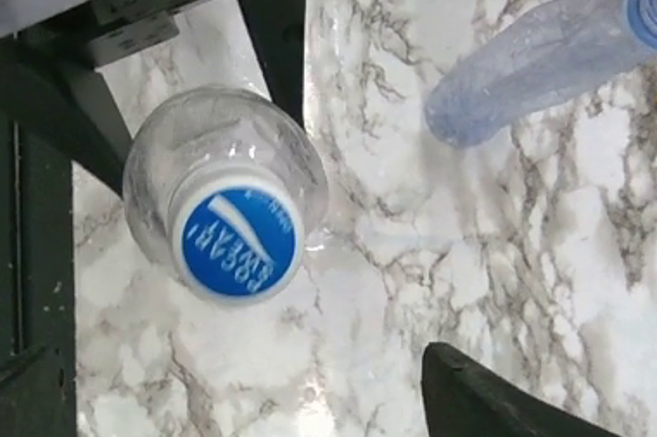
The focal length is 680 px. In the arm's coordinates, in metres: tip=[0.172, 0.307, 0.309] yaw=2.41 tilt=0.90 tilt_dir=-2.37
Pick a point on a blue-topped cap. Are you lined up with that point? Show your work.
Blue-topped cap: pixel (234, 215)
Spot straight below the gripper: (217, 312)
Offset right in the image ≈ -0.001 m
Offset up in the image ≈ 0.031 m
Image right, in the arm's axes = (cos(yaw), sin(yaw)) = (cos(2.41), sin(2.41)) = (-0.744, 0.668)
Image up, in the arm's axes = (-sin(yaw), cos(yaw)) = (-0.668, -0.744)
Move = offset right × image right + offset up × image up = -0.001 × (-0.744, 0.668) + 0.031 × (-0.668, -0.744) = (-0.020, -0.024) m
New position = tip + move = (0.172, 0.307) + (-0.020, -0.024) = (0.152, 0.283) m
Length of the move = √((-0.020)² + (-0.024)²) = 0.031 m
Lined up (within 0.02 m)? 0.031 ≥ 0.02, so no
